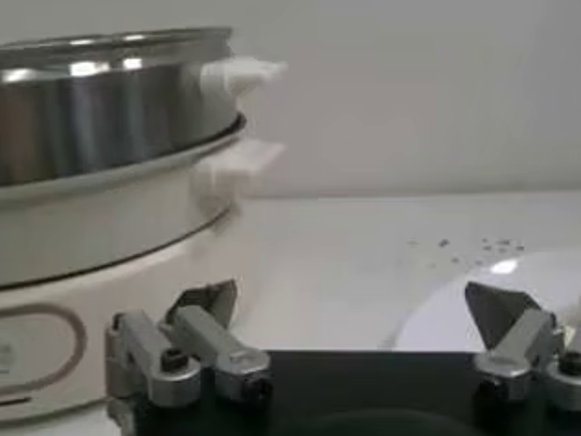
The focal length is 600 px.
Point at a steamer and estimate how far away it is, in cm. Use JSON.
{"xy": [26, 186], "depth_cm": 31.0}
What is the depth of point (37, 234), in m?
0.325
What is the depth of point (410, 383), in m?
0.150
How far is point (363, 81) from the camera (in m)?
0.720
